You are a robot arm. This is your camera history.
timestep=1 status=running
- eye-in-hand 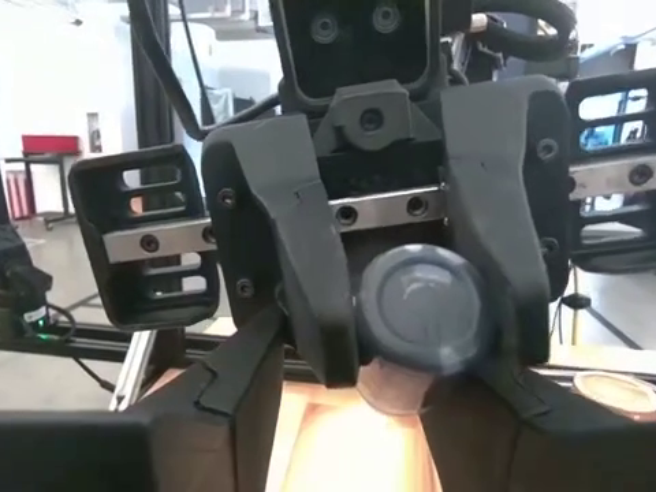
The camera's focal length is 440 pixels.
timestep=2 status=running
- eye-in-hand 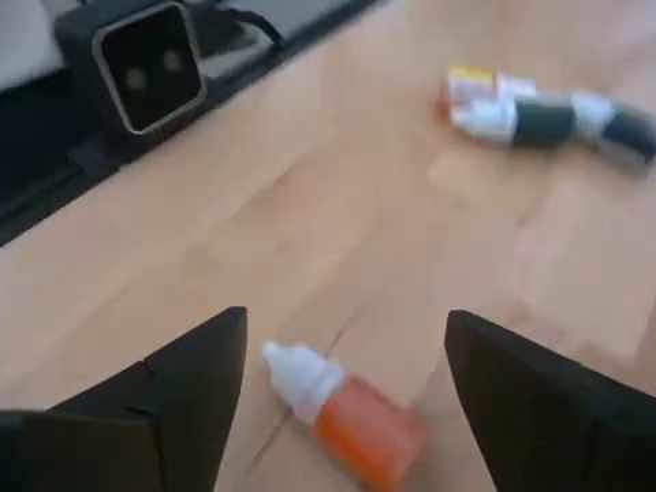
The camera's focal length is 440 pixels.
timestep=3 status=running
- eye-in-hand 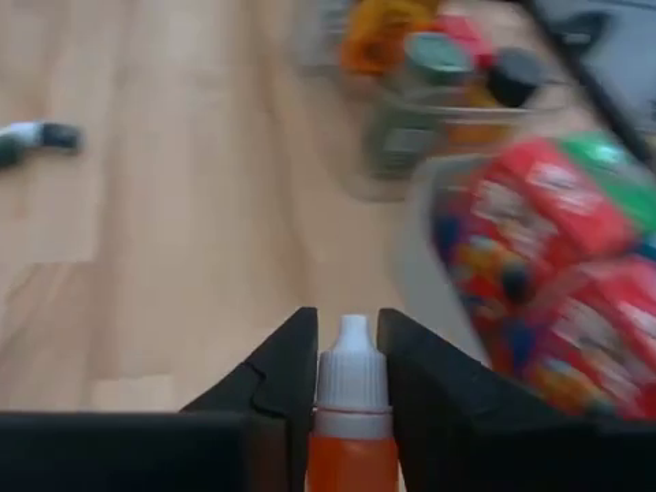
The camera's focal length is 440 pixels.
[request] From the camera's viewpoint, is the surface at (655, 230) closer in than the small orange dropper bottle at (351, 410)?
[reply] no
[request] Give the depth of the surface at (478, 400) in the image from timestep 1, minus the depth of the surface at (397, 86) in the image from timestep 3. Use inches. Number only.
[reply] -9.7
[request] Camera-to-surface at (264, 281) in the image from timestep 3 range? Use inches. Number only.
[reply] 11.9
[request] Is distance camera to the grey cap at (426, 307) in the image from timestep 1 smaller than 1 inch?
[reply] no
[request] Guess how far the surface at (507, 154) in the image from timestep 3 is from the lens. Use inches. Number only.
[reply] 9.5
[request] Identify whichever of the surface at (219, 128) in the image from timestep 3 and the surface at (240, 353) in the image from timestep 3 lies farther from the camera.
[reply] surface at (219, 128) in the image from timestep 3
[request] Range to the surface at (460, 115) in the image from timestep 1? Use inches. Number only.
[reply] 4.1
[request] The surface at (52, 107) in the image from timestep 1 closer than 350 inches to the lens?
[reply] yes
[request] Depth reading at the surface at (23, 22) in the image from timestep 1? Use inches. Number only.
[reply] 169.9
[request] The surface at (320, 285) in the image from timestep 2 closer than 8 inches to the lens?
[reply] yes
